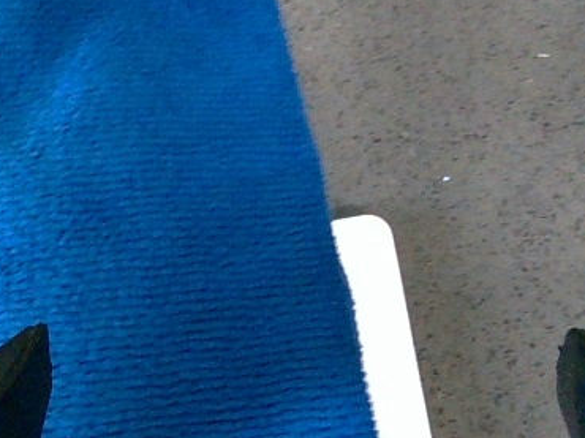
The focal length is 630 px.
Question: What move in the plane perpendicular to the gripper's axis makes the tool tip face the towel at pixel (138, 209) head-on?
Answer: Go 32 millimetres to the left and 1 millimetre up.

